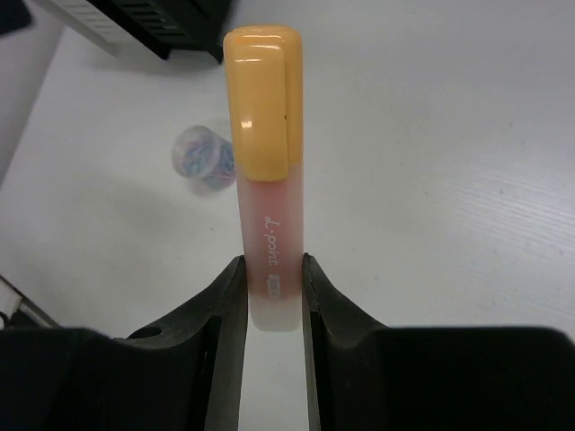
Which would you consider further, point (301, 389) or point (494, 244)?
point (301, 389)

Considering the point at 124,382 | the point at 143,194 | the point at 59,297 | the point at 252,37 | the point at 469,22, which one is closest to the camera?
the point at 124,382

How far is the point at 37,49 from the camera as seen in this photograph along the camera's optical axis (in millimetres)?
625

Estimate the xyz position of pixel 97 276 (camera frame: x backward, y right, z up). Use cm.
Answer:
(-48.2, -26.2, -8.0)

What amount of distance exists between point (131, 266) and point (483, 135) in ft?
1.396

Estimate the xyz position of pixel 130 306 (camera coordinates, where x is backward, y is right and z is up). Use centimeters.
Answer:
(-44.7, -20.1, -11.3)

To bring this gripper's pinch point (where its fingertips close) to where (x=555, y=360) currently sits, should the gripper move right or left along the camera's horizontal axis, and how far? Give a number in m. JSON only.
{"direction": "right", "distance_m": 0.029}

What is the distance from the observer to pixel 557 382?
0.030 meters

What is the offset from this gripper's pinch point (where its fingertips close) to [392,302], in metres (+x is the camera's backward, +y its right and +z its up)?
(-0.170, 0.098, -0.057)

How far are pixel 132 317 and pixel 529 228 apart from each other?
0.438 metres

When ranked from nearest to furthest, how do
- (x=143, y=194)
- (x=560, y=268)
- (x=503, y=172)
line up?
(x=560, y=268)
(x=503, y=172)
(x=143, y=194)

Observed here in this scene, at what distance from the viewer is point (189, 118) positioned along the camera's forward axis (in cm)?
45.8

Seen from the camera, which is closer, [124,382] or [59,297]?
[124,382]

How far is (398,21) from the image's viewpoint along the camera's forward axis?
360 mm

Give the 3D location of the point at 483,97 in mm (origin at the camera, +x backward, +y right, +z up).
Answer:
(-314, 174, 108)

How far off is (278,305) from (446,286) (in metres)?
0.208

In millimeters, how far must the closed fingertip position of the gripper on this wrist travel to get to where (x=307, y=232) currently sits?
216

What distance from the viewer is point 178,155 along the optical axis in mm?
392

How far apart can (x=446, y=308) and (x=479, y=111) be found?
0.578 ft

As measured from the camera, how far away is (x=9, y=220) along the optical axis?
590mm

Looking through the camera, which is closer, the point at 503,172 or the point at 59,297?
the point at 503,172

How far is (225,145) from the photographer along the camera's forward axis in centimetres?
38.5

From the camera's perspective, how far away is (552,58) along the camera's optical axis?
0.297m

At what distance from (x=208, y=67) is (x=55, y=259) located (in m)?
0.361

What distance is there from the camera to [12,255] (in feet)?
1.872

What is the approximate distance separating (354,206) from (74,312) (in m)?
0.416

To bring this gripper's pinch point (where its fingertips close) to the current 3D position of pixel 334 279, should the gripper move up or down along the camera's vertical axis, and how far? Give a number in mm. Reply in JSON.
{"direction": "down", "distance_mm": 41}
